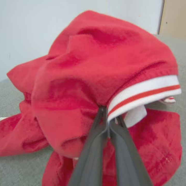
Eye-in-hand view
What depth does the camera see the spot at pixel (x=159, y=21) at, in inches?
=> Around 39.9 inches.
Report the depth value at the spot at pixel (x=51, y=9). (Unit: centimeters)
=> Around 48.8 centimeters.
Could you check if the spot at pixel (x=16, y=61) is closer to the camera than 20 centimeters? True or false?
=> False.
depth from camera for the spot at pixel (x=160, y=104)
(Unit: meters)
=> Around 0.180 meters.
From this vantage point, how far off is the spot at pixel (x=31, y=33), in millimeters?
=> Around 477 millimeters.
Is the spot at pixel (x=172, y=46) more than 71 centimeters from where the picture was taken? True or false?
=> False.
